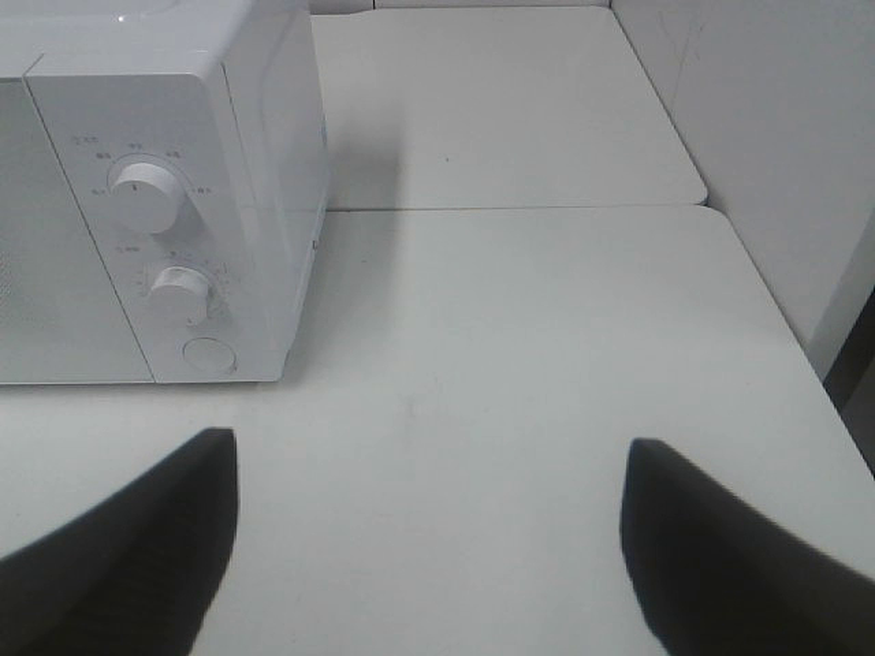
Query: would 400 mm of forward travel leave the gripper short of the round ribbed knobs at (148, 196)
True or false?
Result: false
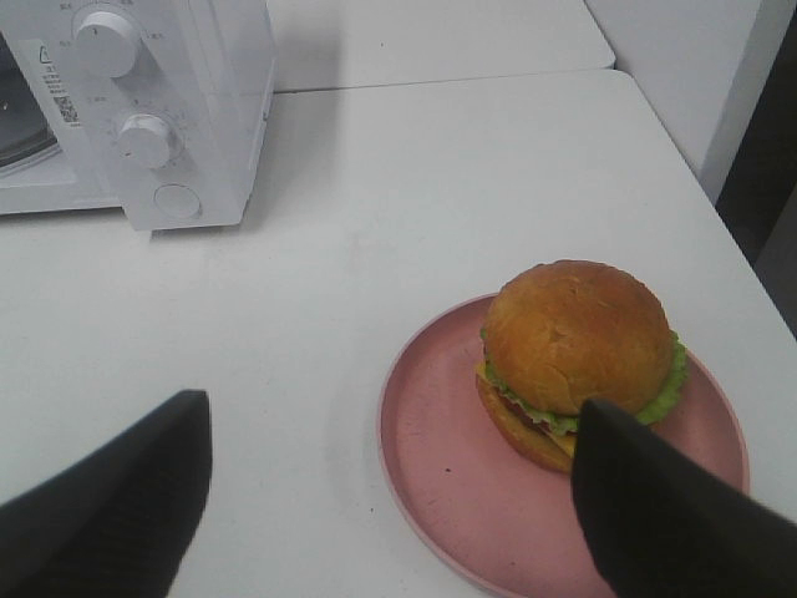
Query: would 80 mm of forward travel leave the gripper short of the shallow pink plate at (461, 497)
True or false?
Result: true
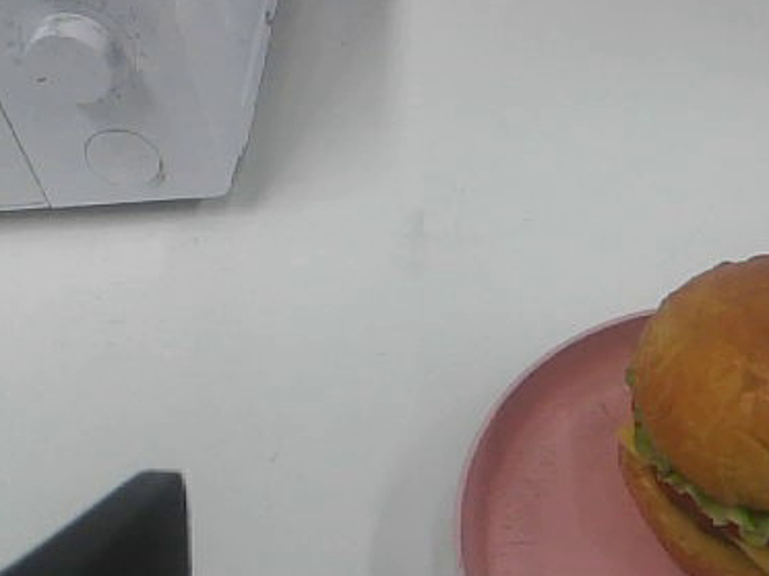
Query: would 470 mm of forward travel leave the gripper short of the shallow pink plate at (555, 546)
True or false?
Result: false
